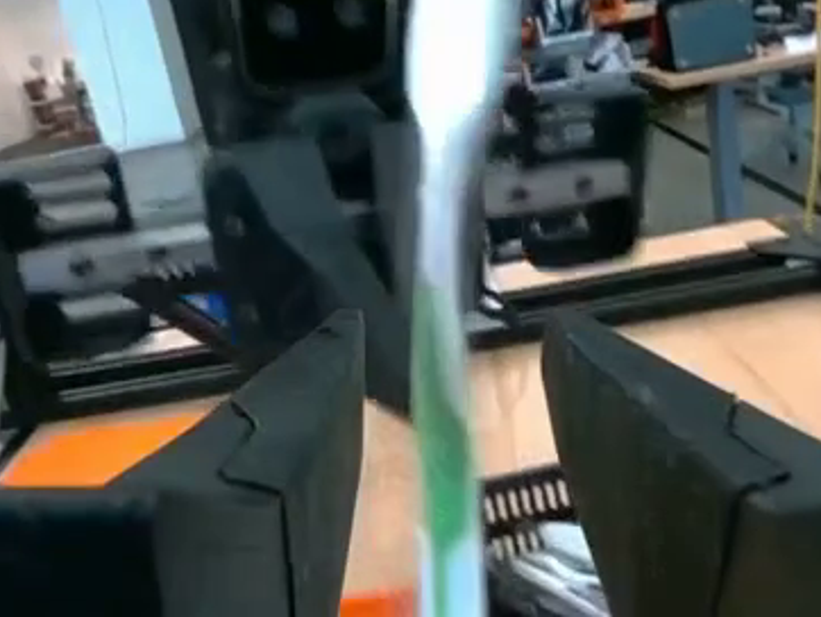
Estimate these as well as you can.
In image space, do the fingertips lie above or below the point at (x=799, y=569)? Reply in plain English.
The fingertips appear above the point at (x=799, y=569) in the picture.
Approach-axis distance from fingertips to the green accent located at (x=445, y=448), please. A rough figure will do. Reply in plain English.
Counting only the direction the gripper points, the green accent located at (x=445, y=448) is ahead of the jaw tips by 0.01 m.
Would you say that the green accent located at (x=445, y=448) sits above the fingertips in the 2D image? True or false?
False.
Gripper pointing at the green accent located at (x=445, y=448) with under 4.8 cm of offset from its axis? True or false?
True
